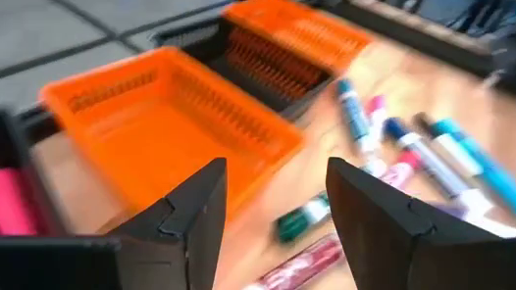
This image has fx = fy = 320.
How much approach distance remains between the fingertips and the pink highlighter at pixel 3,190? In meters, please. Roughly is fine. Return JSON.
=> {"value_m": 0.07}
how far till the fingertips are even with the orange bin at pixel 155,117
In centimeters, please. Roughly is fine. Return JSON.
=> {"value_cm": 17}
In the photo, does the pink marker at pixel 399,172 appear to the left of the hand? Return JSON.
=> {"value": false}
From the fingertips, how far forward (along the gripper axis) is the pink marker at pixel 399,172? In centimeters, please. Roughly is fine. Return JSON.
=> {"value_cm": 14}
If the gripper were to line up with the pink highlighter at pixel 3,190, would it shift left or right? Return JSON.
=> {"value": "left"}
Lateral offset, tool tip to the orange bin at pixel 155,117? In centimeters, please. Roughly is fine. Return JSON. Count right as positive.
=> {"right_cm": -10}
